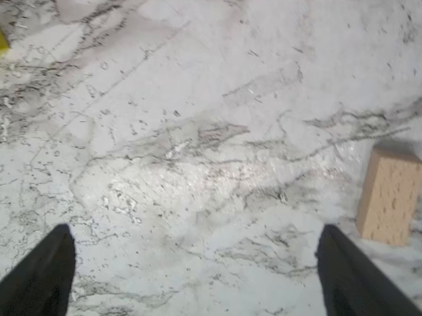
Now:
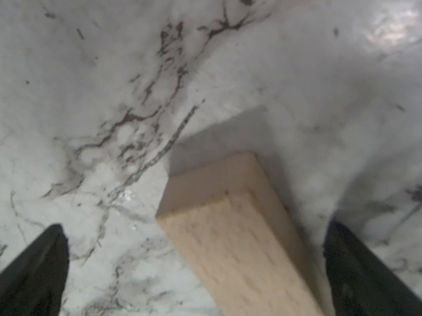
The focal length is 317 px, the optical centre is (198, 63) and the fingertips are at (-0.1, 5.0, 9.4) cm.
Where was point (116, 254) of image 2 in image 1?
[309, 168]
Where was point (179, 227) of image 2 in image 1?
[389, 164]
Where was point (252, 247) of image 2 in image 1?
[408, 188]
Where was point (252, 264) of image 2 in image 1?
[401, 195]
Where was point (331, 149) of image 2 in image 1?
out of view
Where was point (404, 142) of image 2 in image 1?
out of view
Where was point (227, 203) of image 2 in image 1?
[415, 166]
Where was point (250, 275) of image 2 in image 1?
[397, 199]
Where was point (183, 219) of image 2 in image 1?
[393, 162]
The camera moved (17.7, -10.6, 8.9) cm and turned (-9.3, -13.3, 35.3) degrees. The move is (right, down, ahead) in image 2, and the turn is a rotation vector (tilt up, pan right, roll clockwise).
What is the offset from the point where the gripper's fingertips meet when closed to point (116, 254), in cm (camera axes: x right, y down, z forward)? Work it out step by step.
Same point in image 1: (309, 168)
Lens distortion: small
Corrected for the turn = (309, 168) rotated by (9.3, 13.3, -35.3) degrees = (424, 11)
Shift in x = 424 - 116 = 308 px
Pixels from centre = 424 - 198 = 226 px
Depth = (focal length · move right - pixels from centre · move ahead) / shift = (317 · 17.7 - 226 · 8.9) / 308 = (5610.9 - 2011.4) / 308 = 3599.5 / 308 = 11.7 cm
Right of the camera ≈ -3.0 cm
Down from the camera ≈ 6.6 cm
From the fingertips = (right, down, depth) - fingertips = (-3.0, 6.6, 11.7) - (-0.1, 5.0, 9.4) = (-2.9, 1.6, 2.3) cm
Would the fingertips close on that exact spot? no
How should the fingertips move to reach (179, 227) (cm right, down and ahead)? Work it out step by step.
Same point in image 1: (389, 164)
Lens distortion: small
Corrected for the turn = (389, 164) rotated by (9.3, 13.3, -35.3) degrees = (516, -50)
Shift in x = 516 - 179 = 337 px
Pixels from centre = 516 - 198 = 318 px
Depth = (focal length · move right - pixels from centre · move ahead) / shift = (317 · 17.7 - 318 · 8.9) / 337 = (5610.9 - 2830.2) / 337 = 2780.7 / 337 = 8.3 cm
Right of the camera ≈ -0.5 cm
Down from the camera ≈ 4.0 cm
From the fingertips = (right, down, depth) - fingertips = (-0.5, 4.0, 8.3) - (-0.1, 5.0, 9.4) = (-0.4, -1.0, -1.1) cm
Would the fingertips close on that exact spot? maybe
